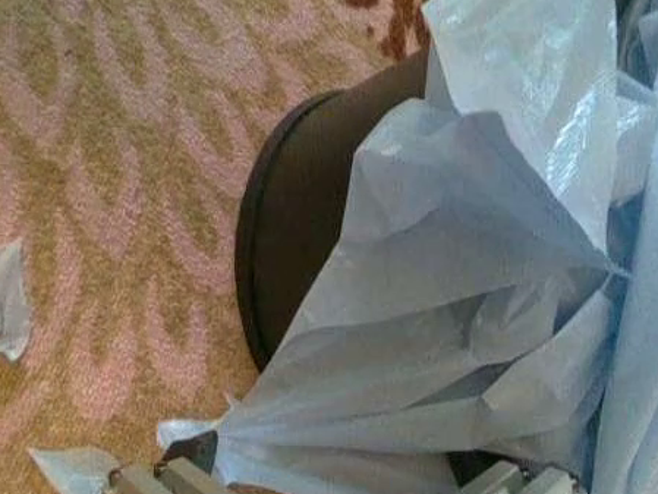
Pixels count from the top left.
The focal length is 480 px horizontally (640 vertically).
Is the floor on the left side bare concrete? No, it's patterned carpet.
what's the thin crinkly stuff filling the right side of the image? Translucent plastic bag or sheeting
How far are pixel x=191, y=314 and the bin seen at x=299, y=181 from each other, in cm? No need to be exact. Approximately 11 cm.
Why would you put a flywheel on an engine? It stores rotational energy and smooths out the speed between power strokes.
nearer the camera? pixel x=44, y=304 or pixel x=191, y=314 Pixel x=44, y=304, it seems.
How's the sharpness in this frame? It's a bit soft and grainy, with fine detail smeared.
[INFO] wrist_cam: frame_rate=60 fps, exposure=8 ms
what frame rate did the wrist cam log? 60 fps
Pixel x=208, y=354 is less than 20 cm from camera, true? No
